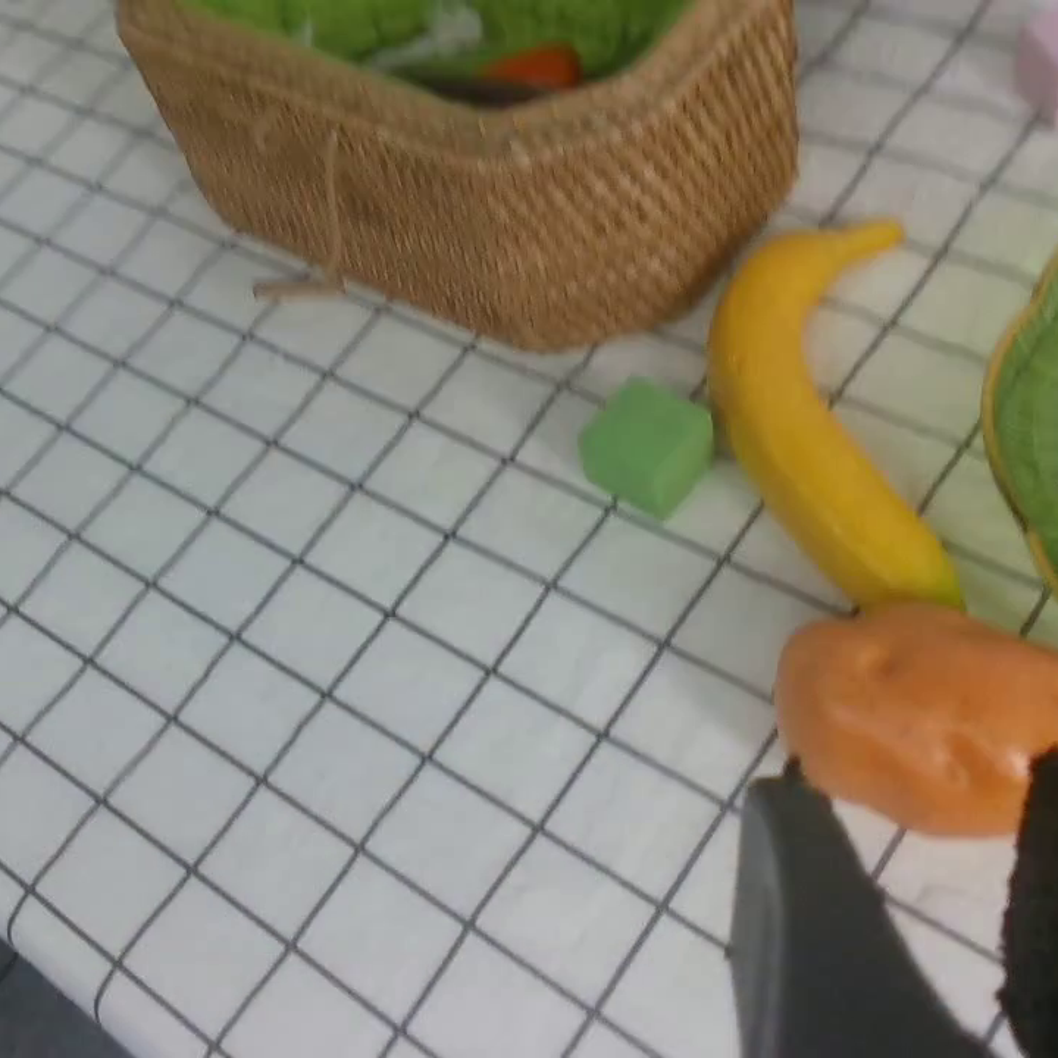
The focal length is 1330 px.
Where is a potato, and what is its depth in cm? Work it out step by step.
Location: (945, 711)
Opposite edges: (901, 826), (984, 623)
Apparent span = √((984 - 901)² + (826 - 623)²) = 219 px
Real span ≈ 6.2 cm
Depth = focal length × real span / apparent span = 1330 × 6.2 / 219 = 37.7 cm
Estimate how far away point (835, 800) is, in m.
0.421
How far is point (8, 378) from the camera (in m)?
0.624
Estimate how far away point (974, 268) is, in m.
0.507
